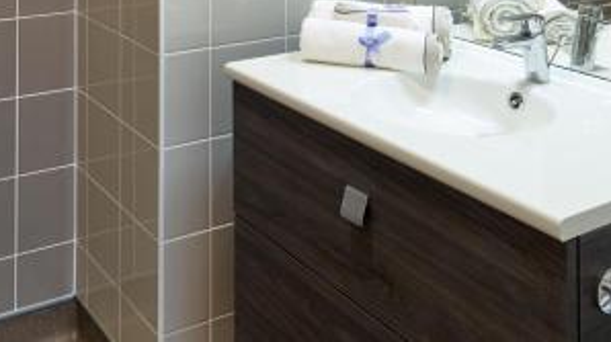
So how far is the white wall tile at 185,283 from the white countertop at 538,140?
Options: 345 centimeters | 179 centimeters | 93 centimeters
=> 93 centimeters
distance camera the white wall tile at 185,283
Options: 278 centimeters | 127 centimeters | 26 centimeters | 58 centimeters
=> 278 centimeters
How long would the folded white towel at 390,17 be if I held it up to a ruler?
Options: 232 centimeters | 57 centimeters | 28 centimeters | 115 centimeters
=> 28 centimeters
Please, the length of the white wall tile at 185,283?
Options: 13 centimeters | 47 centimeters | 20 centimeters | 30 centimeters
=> 20 centimeters
